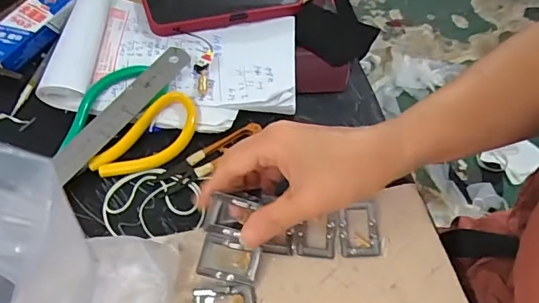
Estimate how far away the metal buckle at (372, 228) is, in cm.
34.5
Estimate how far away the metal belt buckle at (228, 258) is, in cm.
32.0
